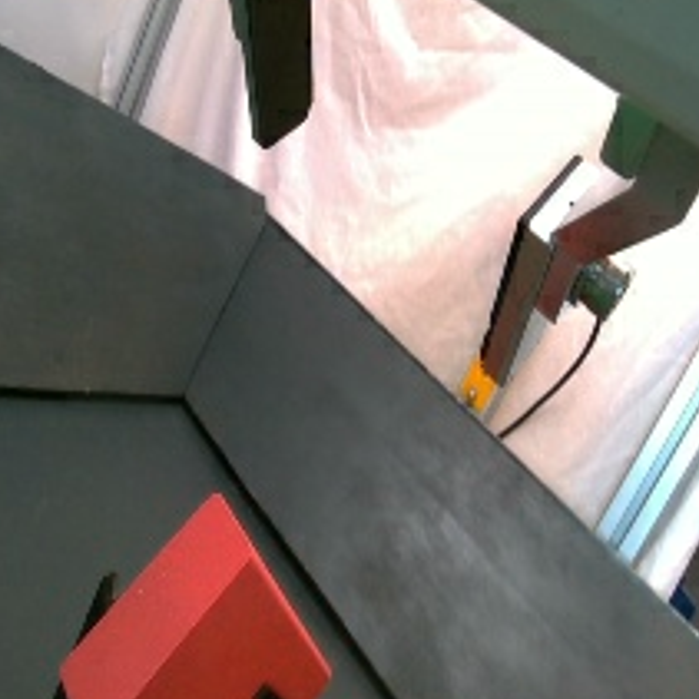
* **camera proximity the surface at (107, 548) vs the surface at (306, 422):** surface at (107, 548)
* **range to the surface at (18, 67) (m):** 0.411
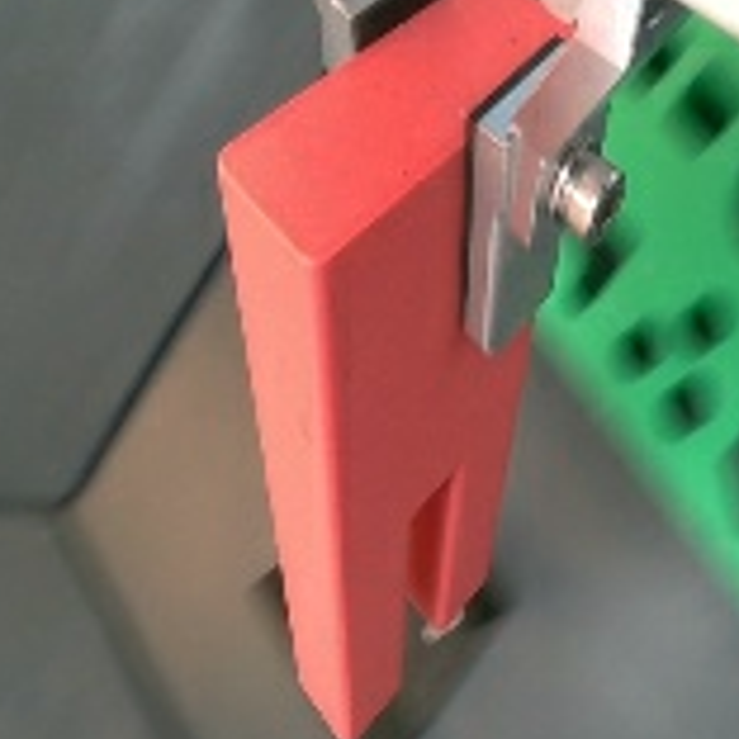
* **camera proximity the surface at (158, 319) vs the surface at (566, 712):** surface at (566, 712)
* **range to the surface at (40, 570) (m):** 0.575
